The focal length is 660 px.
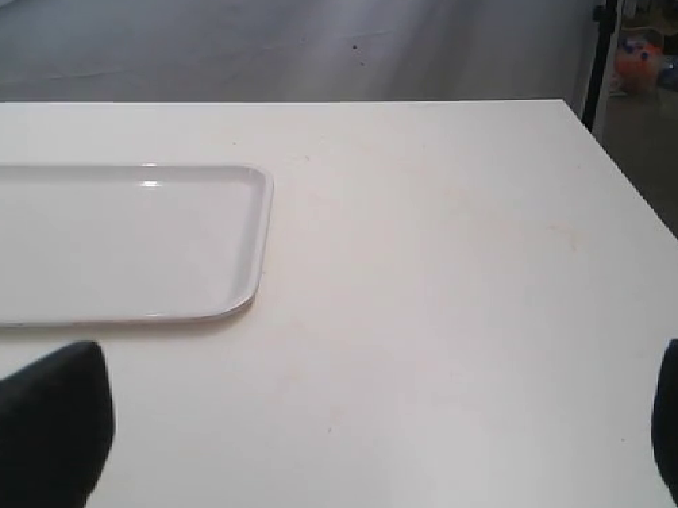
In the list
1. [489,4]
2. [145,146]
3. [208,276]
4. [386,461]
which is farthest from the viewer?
[489,4]

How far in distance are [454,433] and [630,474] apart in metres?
0.09

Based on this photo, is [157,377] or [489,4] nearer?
[157,377]

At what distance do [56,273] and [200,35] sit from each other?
81.1 cm

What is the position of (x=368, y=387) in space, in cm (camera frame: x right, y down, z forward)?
(1.6, 7.5, 37.7)

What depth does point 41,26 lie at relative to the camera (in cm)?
115.0

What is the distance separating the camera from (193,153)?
605mm

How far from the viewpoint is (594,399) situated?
0.37 meters

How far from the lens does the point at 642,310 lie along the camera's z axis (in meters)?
0.43

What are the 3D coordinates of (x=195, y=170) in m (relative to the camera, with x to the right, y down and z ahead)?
(-0.120, -0.070, 0.564)

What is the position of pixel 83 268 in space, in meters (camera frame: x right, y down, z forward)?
(-0.173, 0.009, 0.463)

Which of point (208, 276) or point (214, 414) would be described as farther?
point (208, 276)

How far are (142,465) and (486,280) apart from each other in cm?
24.7

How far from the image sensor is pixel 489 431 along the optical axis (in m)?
0.35

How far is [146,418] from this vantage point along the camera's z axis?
0.36 metres

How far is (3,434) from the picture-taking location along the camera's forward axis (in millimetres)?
93

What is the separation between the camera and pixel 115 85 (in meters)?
1.22

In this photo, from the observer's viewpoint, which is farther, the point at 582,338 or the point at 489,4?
the point at 489,4

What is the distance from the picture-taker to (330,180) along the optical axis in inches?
22.34

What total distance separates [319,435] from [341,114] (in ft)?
1.35

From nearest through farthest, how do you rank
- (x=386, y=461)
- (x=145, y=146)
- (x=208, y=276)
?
1. (x=386, y=461)
2. (x=208, y=276)
3. (x=145, y=146)

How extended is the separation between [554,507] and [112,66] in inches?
43.73

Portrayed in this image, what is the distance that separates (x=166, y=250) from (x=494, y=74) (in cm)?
91.0
